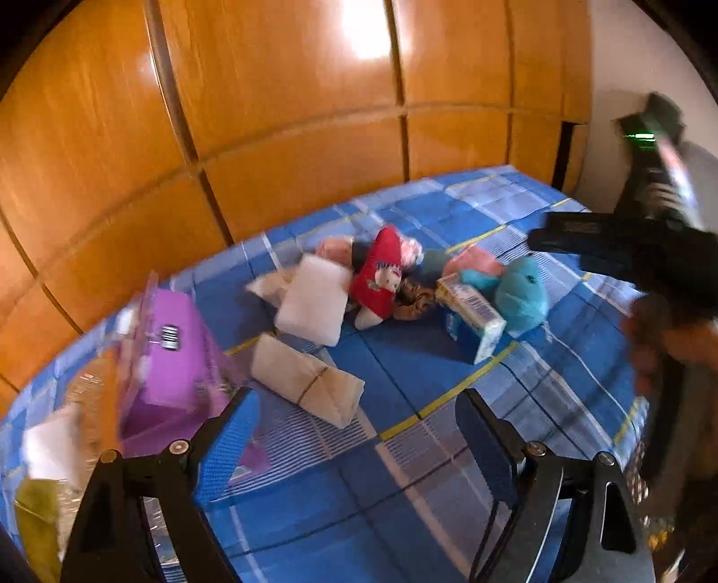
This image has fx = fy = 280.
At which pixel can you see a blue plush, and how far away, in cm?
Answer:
(523, 292), 21.1 cm
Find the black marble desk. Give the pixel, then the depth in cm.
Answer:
not visible
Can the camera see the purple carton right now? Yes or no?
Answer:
yes
